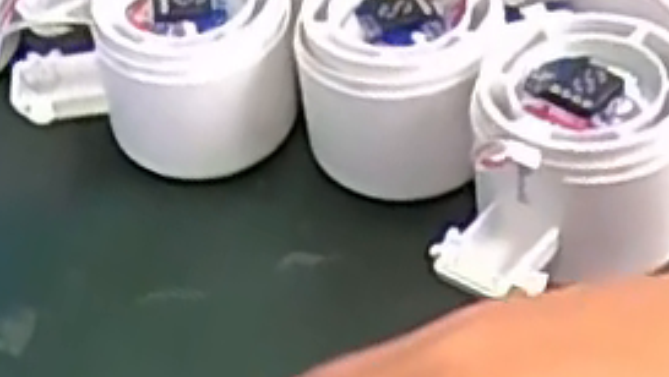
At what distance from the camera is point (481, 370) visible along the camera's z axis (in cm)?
24.5

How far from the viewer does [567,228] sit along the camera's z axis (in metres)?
0.350

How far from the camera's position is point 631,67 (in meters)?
0.357

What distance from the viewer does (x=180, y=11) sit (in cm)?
39.4

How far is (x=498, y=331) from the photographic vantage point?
0.253m

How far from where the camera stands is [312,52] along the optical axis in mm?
375

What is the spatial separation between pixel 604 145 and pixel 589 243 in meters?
0.029

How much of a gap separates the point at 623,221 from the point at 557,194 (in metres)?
0.019

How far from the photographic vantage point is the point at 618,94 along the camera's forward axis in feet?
1.145

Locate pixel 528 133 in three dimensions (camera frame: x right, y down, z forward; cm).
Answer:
(4.7, -1.3, 34.1)

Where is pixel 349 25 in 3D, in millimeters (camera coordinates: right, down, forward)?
(4, -45, 384)

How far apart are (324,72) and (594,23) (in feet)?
0.237

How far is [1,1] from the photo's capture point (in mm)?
439

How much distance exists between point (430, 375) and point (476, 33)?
0.147 meters

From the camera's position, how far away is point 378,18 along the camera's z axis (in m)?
0.383

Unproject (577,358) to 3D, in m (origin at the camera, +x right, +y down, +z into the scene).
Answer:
(0.042, 0.030, 0.244)
